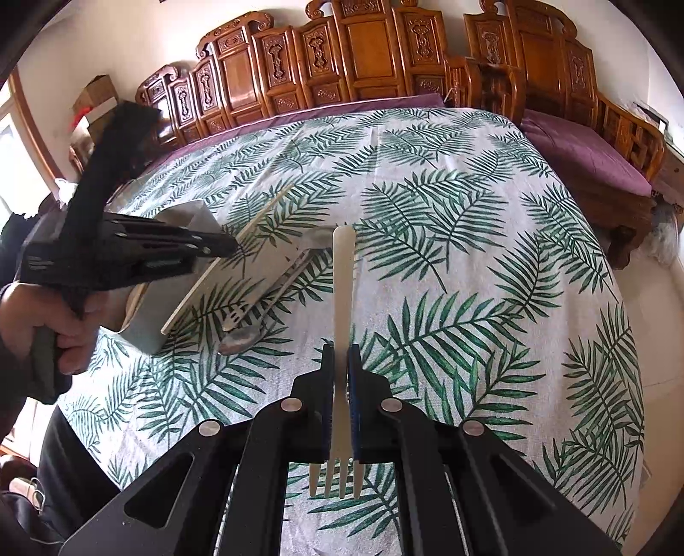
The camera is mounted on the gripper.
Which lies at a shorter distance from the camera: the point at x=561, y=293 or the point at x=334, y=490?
The point at x=334, y=490 is closest.
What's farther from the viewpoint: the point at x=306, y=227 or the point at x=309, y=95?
The point at x=309, y=95 is more distant.
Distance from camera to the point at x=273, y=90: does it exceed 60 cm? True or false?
true
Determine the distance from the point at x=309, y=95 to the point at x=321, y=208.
Looks like 110.1 cm.
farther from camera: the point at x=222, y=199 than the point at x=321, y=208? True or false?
true
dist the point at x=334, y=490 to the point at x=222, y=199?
Best guess: 43.4 cm.
